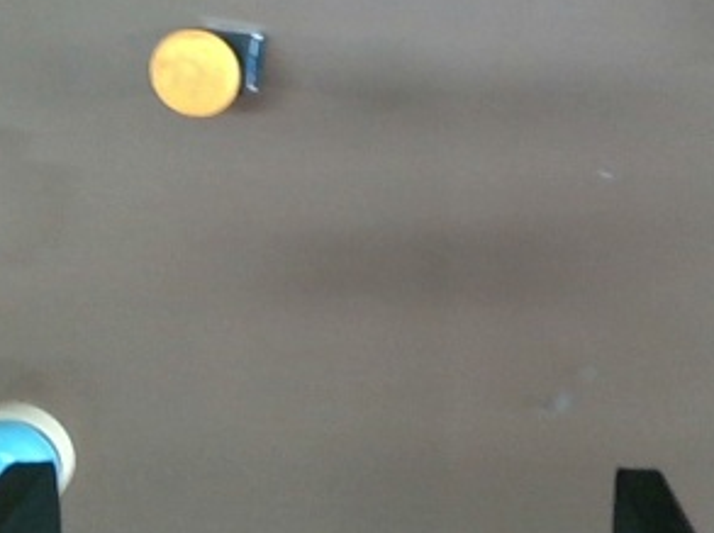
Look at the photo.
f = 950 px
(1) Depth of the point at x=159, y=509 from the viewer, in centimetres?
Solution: 58.9 centimetres
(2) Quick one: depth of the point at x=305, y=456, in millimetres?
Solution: 569 millimetres
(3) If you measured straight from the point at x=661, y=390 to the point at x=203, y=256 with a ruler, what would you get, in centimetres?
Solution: 26.9 centimetres
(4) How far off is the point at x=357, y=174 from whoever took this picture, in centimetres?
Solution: 50.9 centimetres
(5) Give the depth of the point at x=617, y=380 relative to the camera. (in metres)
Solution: 0.537 metres
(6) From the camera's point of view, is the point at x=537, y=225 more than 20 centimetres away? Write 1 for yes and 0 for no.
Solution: 1
